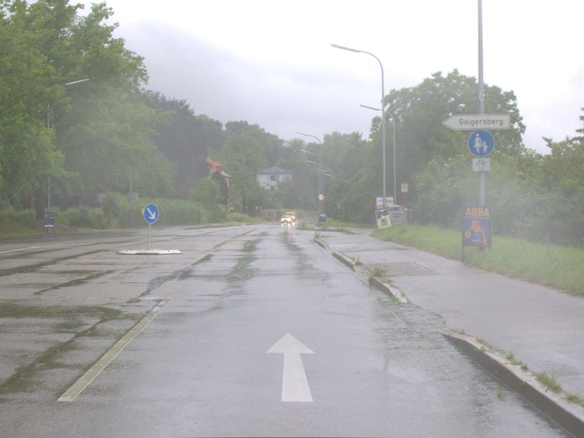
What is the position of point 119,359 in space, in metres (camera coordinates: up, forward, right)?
(-1.35, 12.10, -1.67)

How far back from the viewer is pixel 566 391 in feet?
30.5

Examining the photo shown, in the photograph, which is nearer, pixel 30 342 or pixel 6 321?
pixel 30 342

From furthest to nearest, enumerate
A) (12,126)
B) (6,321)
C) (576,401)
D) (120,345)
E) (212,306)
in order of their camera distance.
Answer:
(12,126)
(212,306)
(6,321)
(120,345)
(576,401)

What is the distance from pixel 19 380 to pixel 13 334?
3.83m

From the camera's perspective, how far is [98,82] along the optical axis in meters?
77.6

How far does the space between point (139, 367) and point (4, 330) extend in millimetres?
3696

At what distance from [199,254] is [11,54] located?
81.7ft

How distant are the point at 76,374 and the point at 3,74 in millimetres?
47883

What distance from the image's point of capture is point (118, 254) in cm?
3737

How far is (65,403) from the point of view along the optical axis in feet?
31.5

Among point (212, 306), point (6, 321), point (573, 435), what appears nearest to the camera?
point (573, 435)

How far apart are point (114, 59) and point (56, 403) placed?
68.9 metres

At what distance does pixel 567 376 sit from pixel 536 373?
607mm

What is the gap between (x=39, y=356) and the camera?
12.2 metres

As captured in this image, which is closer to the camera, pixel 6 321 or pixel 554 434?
pixel 554 434

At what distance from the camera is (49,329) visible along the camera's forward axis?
1510 cm

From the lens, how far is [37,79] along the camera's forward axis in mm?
57718

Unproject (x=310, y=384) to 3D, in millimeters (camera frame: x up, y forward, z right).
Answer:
(-1380, 10476, 155)

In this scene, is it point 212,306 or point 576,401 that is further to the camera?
point 212,306

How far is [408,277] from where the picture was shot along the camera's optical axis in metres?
23.8

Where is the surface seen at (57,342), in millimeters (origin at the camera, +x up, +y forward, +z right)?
(-1315, 13412, -2517)

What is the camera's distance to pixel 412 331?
14971 mm
